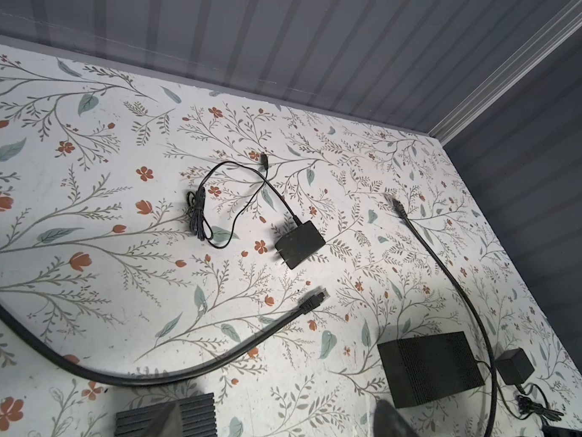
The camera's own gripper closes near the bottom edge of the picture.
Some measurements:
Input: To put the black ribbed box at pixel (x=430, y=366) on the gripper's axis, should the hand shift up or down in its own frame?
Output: Move the gripper down.
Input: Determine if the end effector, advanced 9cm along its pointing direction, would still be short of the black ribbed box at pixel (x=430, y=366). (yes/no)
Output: yes
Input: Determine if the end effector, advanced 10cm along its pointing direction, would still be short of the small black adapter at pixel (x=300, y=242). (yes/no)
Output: yes
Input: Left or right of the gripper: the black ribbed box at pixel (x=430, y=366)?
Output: Pretty sure it's right.
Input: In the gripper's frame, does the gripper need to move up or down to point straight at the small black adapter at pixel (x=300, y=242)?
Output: Go down.
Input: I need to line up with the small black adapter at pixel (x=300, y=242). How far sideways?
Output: Estimate: 3.1cm right.
